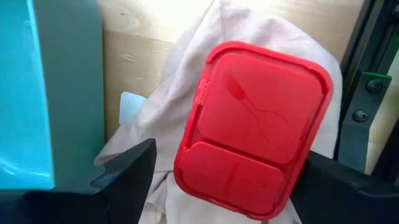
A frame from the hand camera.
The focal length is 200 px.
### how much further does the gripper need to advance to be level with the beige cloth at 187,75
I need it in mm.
57 mm

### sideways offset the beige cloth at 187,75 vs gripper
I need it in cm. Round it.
Left 2 cm

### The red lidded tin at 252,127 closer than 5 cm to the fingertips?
Yes

